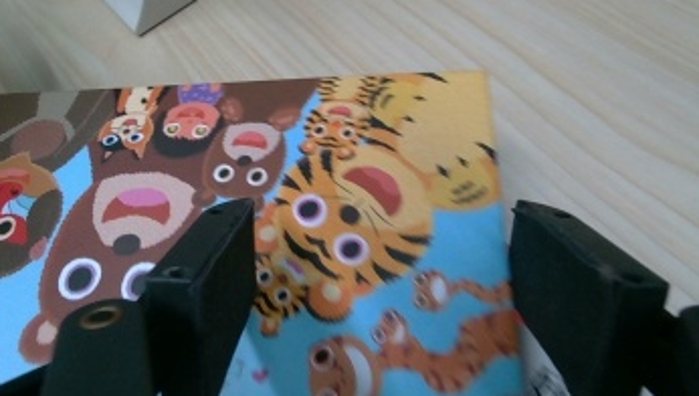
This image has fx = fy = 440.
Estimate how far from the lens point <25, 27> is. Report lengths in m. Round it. 0.23
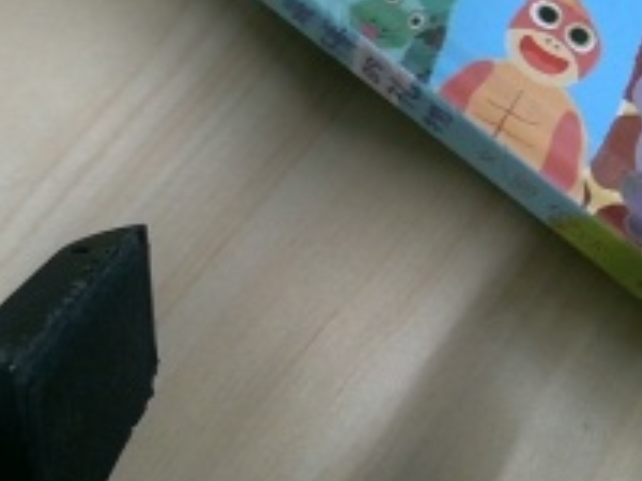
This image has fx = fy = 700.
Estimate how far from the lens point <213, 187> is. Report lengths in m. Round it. 0.14
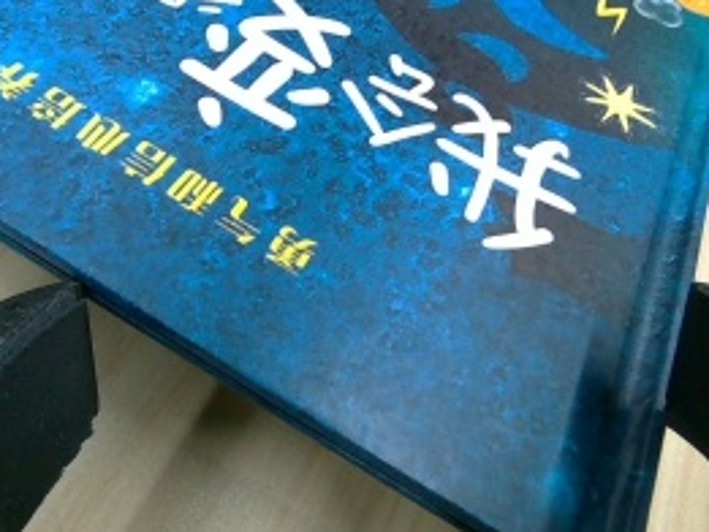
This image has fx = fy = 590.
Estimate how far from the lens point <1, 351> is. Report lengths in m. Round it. 0.06
